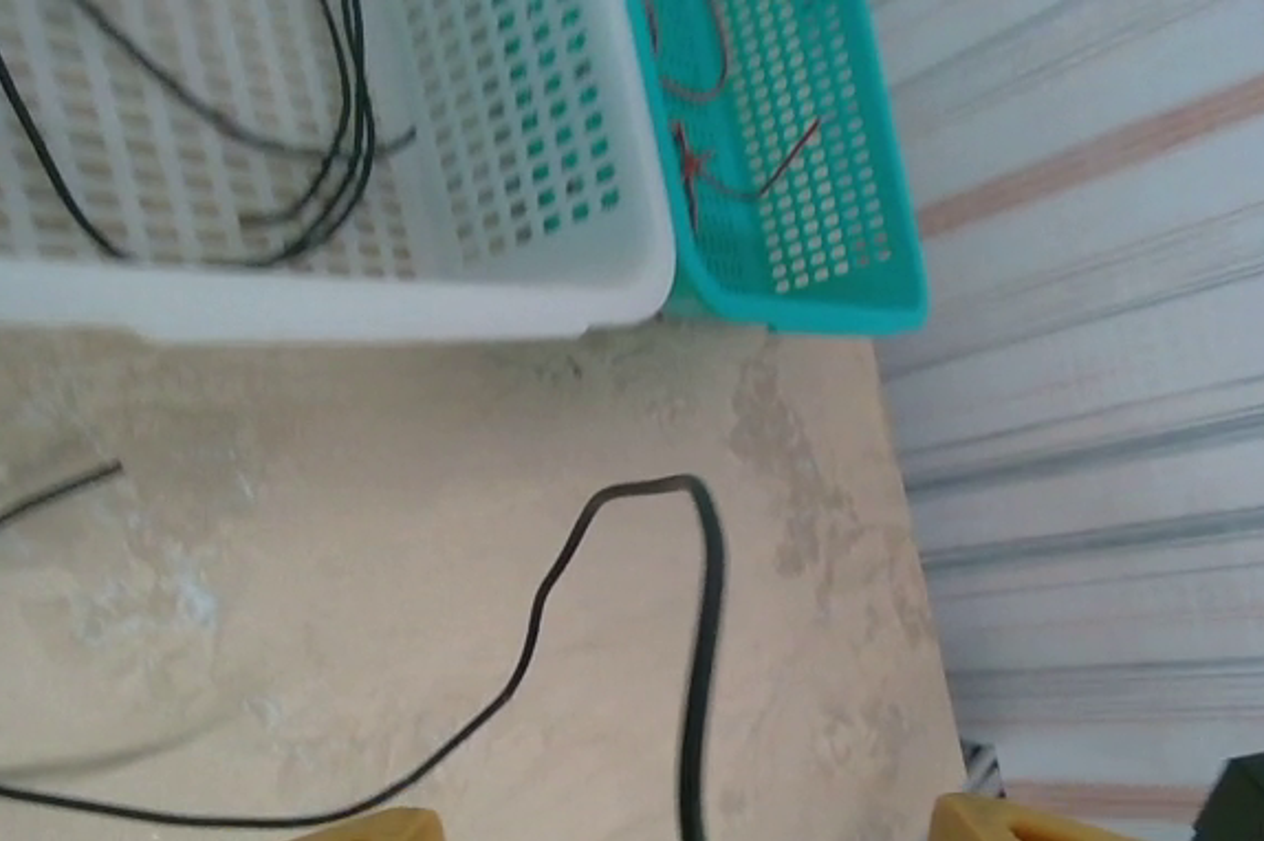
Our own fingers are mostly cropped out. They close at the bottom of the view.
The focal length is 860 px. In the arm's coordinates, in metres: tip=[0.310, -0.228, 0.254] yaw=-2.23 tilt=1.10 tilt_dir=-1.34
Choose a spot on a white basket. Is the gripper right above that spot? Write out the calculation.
White basket: at (516, 221)
Spot straight below the gripper: (24, 804)
Gap right in the image ≈ 0.110 m
Gap up in the image ≈ 0.228 m
Image right, in the arm's axes = (cos(yaw), sin(yaw)) = (cos(-2.23), sin(-2.23)) = (-0.612, -0.790)
Image up, in the arm's axes = (-sin(yaw), cos(yaw)) = (0.790, -0.612)
Move = gap right × image right + gap up × image up = 0.110 × (-0.612, -0.790) + 0.228 × (0.790, -0.612) = (0.113, -0.226) m
Target = tip + move = (0.310, -0.228) + (0.113, -0.226) = (0.423, -0.454) m
Length of the move = √(0.113² + (-0.226)²) = 0.253 m
Lined up (within 0.02 m)? 0.253 ≥ 0.02, so no
